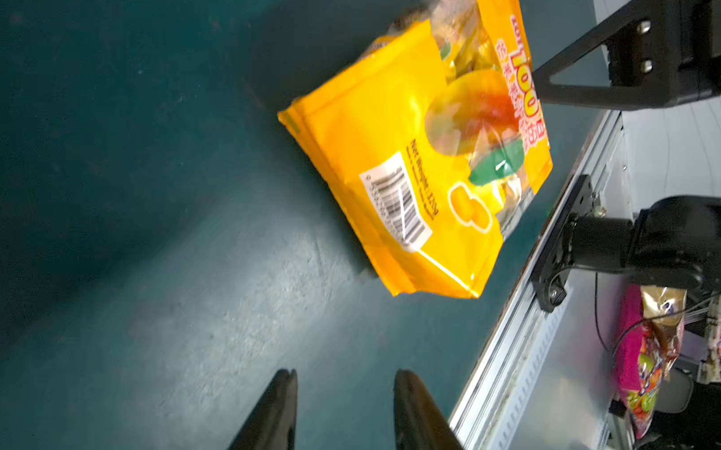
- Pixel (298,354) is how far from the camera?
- ~18.0 cm.
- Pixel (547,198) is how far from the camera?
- ~38.7 cm.
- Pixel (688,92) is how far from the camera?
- ~18.4 cm.
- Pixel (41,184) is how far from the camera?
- ~10.5 cm.
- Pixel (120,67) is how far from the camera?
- ~11.6 cm.
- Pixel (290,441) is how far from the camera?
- ~9.0 cm.
